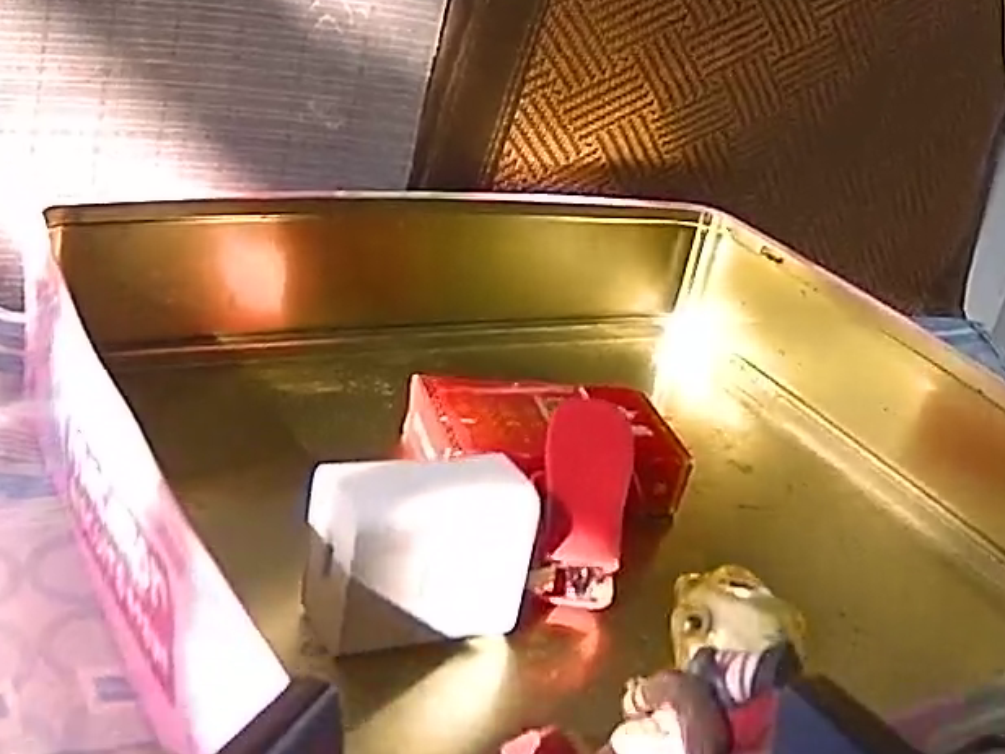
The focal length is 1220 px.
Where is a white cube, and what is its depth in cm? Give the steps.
Pixel: (416, 554)
Edge pixels: (306, 560), (535, 548)
Apparent size = √((535 - 306)² + (560 - 548)²) = 229 px
True size ≈ 6.4 cm
Distance = focal length · true size / apparent size = 1220 · 6.4 / 229 = 34.1 cm
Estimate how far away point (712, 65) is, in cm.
51.9
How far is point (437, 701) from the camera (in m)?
0.317
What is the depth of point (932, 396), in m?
0.464
